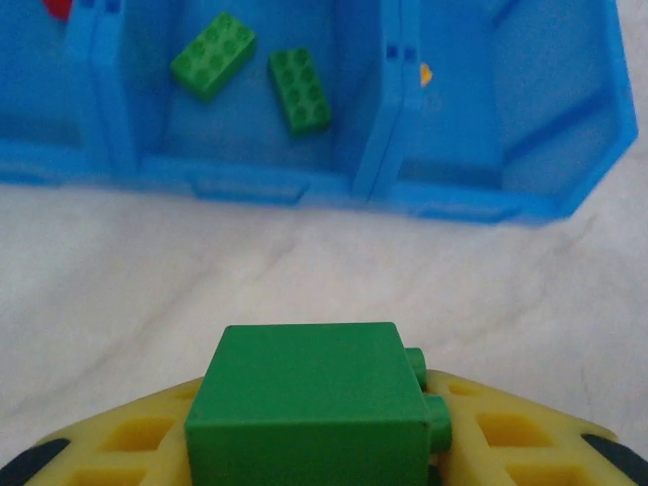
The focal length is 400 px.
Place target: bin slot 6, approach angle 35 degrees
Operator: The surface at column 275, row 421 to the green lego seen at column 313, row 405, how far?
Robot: 0.7 centimetres
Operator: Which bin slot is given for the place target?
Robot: Slot 6
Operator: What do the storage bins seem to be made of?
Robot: Plastic
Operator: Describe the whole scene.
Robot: A gripper with yellow fingers holds a green toy brick above a pale, marbled surface. Beyond it is a row of blue bins, with two green bricks in the middle one, part of something red in the left one and a bit of something orange in the right one.
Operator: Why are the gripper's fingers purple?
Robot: The gripper's fingers are actually yellow, with dark parts near the edges of the photo.
